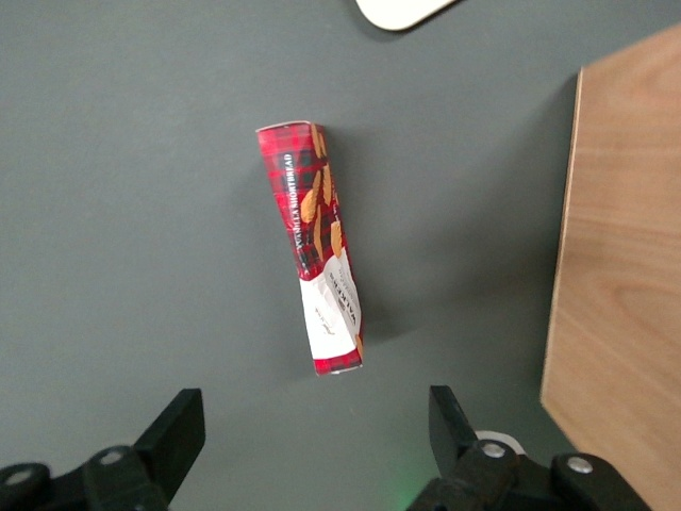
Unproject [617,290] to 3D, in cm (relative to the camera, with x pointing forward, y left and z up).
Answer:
(33.2, -22.2, -2.3)

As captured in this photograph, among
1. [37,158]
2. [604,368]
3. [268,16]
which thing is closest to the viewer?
[604,368]

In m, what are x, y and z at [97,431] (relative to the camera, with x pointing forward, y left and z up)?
(0.492, 0.296, -0.205)

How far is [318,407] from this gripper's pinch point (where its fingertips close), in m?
0.342

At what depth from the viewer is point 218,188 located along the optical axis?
1.377 feet

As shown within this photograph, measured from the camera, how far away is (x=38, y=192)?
42.0 centimetres

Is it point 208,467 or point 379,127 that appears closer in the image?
point 379,127

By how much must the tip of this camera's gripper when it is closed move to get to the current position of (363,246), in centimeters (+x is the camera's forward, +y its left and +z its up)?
(27.2, -3.3, 6.8)

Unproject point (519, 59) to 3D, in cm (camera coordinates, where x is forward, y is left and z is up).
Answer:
(38.9, -16.7, 19.2)

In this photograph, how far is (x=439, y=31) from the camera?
0.383 meters

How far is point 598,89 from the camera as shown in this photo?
35.7 centimetres

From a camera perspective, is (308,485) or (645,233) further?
(308,485)

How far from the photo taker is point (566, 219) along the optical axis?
412 millimetres

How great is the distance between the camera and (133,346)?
0.464 m

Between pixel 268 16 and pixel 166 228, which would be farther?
pixel 166 228

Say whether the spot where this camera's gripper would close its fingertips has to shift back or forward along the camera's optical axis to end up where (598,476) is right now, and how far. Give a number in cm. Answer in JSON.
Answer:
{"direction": "back", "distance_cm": 7.1}

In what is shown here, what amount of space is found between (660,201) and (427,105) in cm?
21.1

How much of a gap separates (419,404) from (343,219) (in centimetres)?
23.5

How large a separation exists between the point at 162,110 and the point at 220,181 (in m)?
0.086

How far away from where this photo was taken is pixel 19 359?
46.8cm

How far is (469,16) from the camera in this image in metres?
0.380

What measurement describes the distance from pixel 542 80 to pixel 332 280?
10.96 inches

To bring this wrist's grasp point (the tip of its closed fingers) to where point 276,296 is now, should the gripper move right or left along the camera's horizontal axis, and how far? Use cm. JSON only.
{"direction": "left", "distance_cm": 6.1}

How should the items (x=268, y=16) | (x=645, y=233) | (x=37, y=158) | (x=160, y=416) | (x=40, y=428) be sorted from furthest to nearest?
(x=40, y=428) > (x=37, y=158) > (x=268, y=16) > (x=645, y=233) > (x=160, y=416)

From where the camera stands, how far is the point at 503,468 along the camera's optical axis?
9.8 cm

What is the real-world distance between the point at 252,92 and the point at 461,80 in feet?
0.658

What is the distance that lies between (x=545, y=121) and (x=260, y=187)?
290 millimetres
